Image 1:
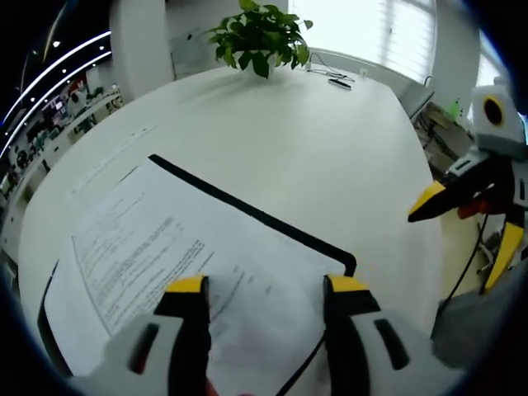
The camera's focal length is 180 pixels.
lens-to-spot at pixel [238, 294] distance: 111 mm
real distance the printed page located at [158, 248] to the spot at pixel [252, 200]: 107 mm
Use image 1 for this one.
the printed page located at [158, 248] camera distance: 132 mm
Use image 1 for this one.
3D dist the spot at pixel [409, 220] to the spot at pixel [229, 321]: 169 mm
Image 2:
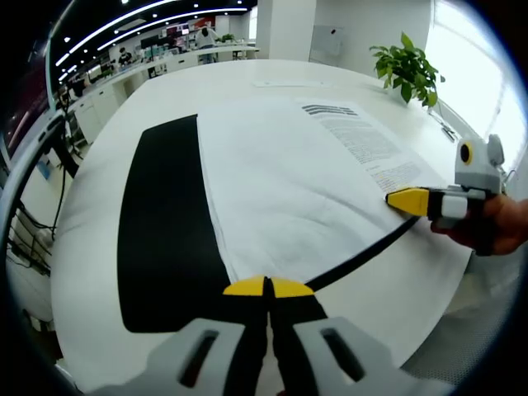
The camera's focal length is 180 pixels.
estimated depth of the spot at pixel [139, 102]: 373 mm
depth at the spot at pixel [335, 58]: 2183 mm
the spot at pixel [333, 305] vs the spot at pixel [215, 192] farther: The spot at pixel [215, 192]
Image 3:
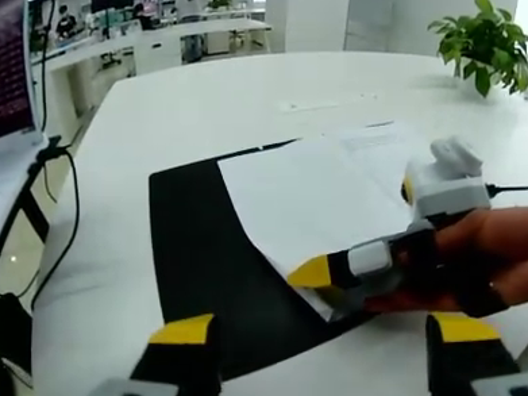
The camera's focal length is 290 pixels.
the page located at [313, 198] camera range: 355 mm
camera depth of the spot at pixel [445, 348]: 69 mm
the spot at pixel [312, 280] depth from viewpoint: 232 mm
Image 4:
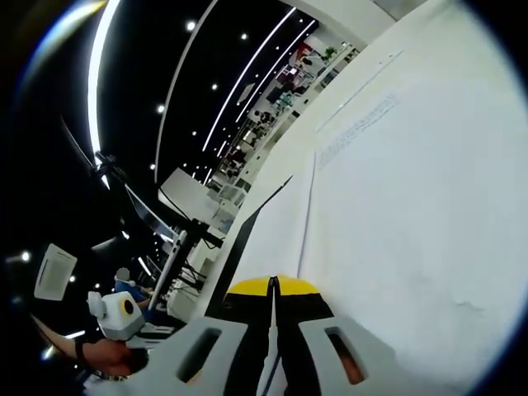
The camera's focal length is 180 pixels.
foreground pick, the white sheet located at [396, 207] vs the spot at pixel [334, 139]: The white sheet located at [396, 207]
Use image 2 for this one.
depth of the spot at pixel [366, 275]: 124 mm
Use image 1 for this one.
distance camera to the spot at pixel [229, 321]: 97 mm
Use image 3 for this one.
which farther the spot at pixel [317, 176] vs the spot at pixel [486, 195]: The spot at pixel [317, 176]
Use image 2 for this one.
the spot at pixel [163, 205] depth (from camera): 158 mm
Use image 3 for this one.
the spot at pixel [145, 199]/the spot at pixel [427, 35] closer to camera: The spot at pixel [145, 199]
